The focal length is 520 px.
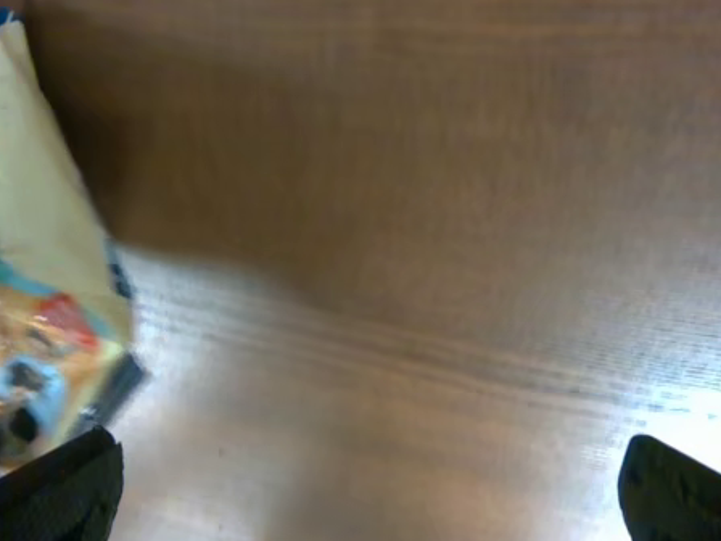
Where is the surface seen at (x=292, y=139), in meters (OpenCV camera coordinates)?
(-0.034, -0.066, 0.262)

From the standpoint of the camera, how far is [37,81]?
29.8 centimetres

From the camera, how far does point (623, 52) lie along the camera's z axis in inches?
8.02

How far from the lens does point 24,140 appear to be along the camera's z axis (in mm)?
260

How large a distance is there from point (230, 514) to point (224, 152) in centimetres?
26.4

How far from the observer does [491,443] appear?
11.39 inches

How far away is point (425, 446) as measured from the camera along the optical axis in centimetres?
30.4

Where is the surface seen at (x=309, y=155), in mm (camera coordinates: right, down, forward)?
(-25, -58, 262)

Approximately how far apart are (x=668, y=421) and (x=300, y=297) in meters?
0.20

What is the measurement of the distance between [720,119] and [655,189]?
0.03 meters

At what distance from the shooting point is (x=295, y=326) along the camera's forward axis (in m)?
0.30

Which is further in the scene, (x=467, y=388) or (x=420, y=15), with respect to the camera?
(x=467, y=388)

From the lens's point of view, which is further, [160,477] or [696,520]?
[160,477]

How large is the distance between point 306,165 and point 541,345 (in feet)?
0.49

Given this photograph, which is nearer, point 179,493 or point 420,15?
point 420,15

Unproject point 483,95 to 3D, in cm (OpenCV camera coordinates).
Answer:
(5.4, -7.6, 22.6)

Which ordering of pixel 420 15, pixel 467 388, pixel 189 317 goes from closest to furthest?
pixel 420 15 → pixel 467 388 → pixel 189 317

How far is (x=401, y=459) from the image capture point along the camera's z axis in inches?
12.33

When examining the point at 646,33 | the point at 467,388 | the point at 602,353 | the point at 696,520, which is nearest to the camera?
the point at 696,520

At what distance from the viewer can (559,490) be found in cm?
28.6

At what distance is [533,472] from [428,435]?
60 mm

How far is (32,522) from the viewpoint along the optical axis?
72 millimetres

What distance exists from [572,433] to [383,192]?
159 mm
